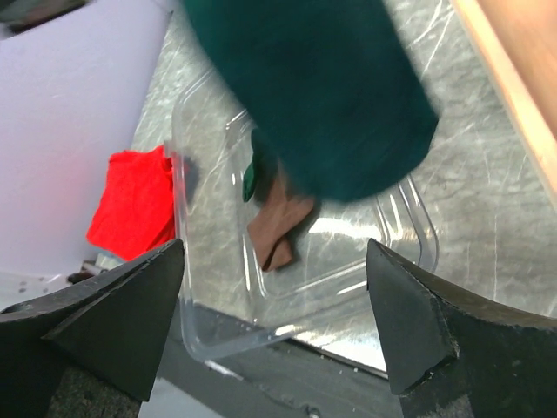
1. gripper has to go right for the dark green sock near (x=319, y=70)?
yes
2. Robot, how far are your fingertips from the brown sock near (x=283, y=211)? Use centimeters.
I estimate 31.1 cm.
3. how far do I still have to push forward to be even with the dark green sock near (x=319, y=70)
Use centimeters.
5.2 cm forward.
